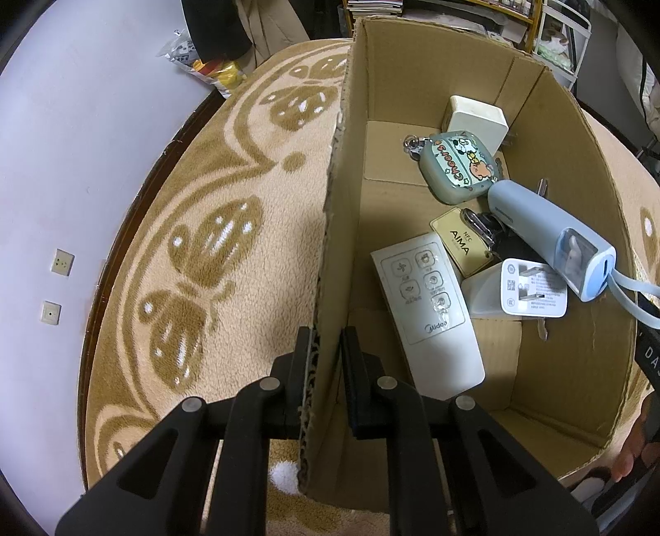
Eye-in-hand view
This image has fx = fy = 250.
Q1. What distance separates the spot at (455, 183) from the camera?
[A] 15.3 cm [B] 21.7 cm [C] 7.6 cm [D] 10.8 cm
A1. A

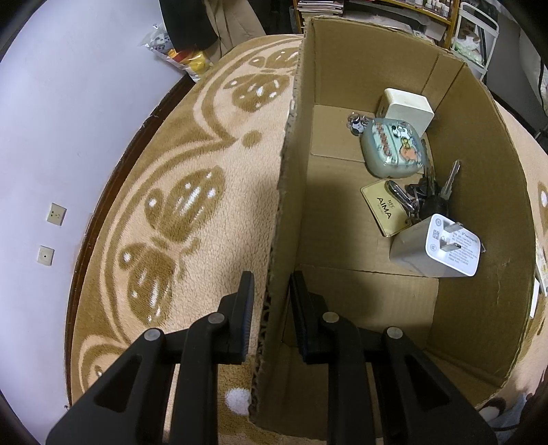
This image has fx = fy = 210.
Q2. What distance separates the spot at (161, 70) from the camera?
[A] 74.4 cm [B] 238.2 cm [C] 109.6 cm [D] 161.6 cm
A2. A

